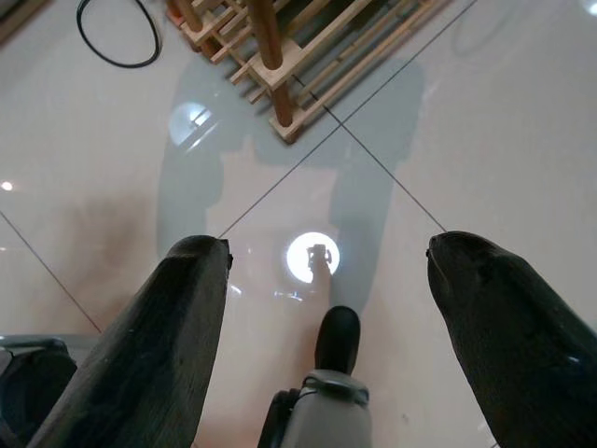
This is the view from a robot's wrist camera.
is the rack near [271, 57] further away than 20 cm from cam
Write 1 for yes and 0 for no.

1

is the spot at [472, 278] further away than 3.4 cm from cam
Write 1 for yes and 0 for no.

1

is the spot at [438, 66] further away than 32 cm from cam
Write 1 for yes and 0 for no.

1

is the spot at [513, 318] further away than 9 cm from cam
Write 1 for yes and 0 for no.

0

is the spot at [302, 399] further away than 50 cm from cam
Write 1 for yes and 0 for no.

0

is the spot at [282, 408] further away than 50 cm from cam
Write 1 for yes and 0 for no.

0

